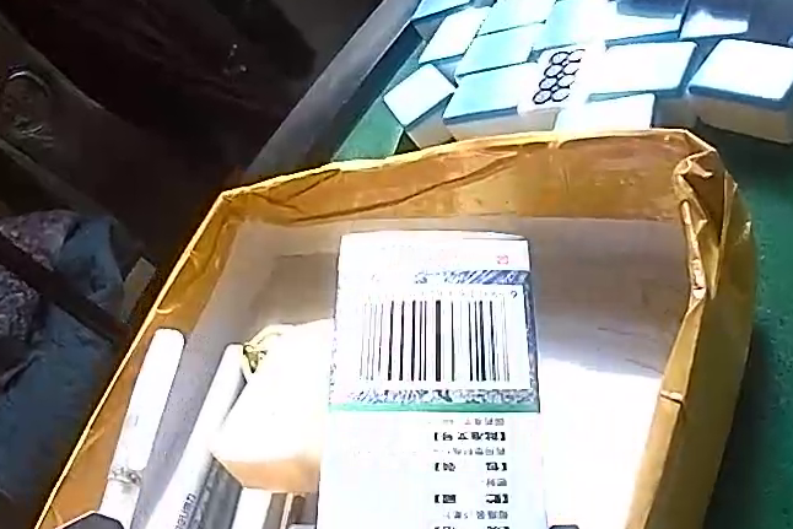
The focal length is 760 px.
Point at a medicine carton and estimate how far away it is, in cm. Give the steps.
Pixel: (435, 438)
Edges: (322, 447), (543, 443)
Size in the image = sqrt((543 - 322)^2 + (447 - 443)^2) = 221 px
Physical size: about 3.4 cm
Distance = focal length * physical size / size in the image = 760 * 3.4 / 221 = 11.7 cm
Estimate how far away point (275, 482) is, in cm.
23.6
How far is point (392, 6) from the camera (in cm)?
46.0
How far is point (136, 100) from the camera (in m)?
0.99
